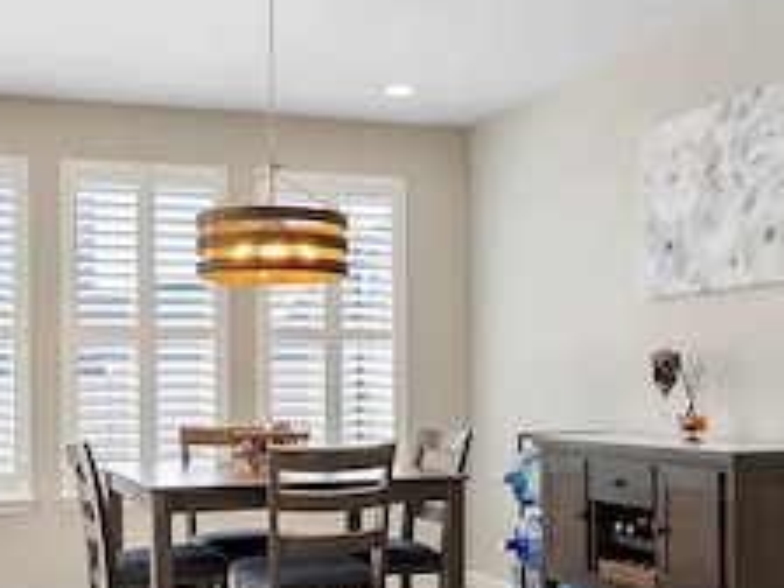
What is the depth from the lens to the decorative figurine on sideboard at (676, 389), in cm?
507.0
